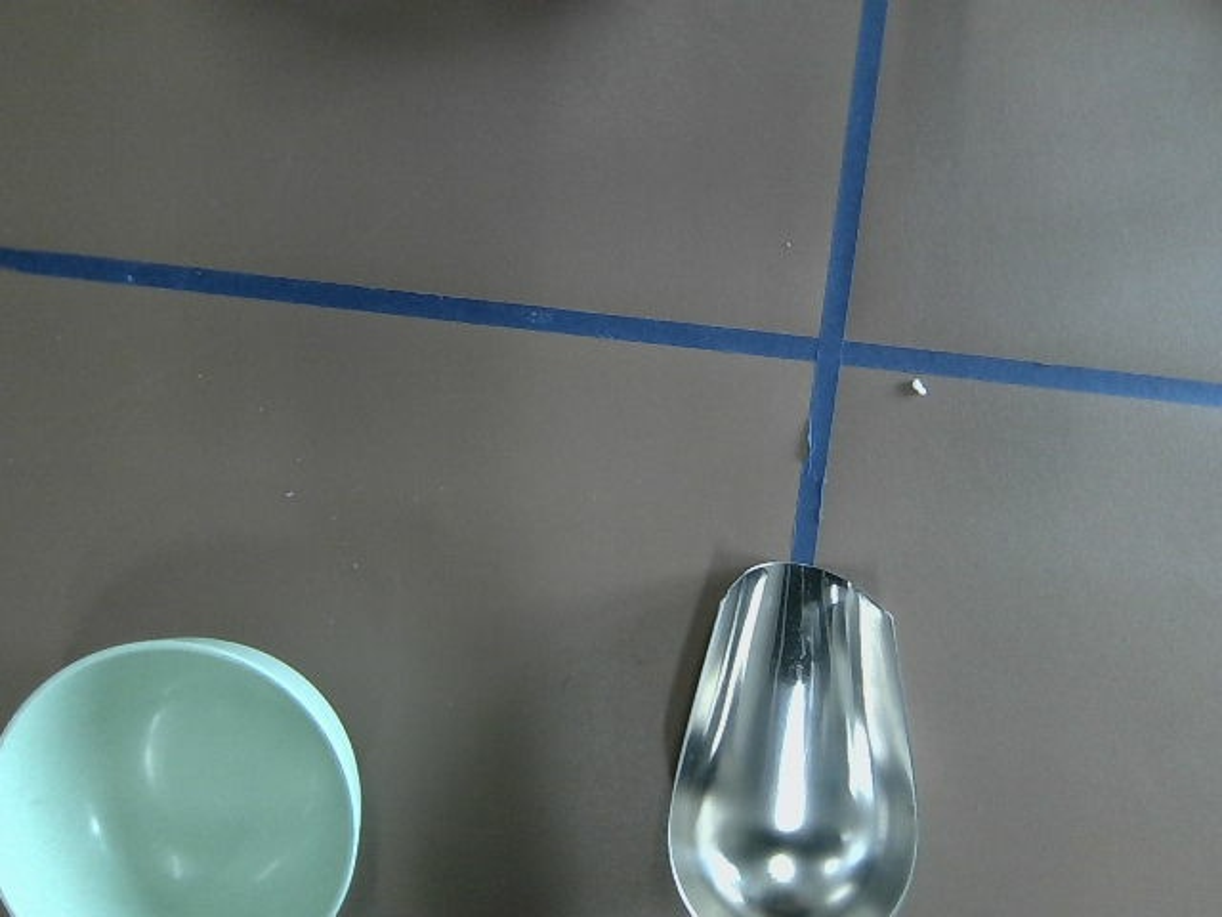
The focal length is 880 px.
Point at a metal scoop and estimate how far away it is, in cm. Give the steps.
Position in the image: (793, 767)
Opposite edges: (684, 739), (907, 739)
Size in the image = 907 - 684 = 223 px
True size ~ 9.1 cm
Depth = focal length * true size / size in the image = 880 * 9.1 / 223 = 35.9 cm
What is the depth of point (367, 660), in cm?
37.1
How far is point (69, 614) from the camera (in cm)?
36.8
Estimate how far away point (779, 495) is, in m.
0.37
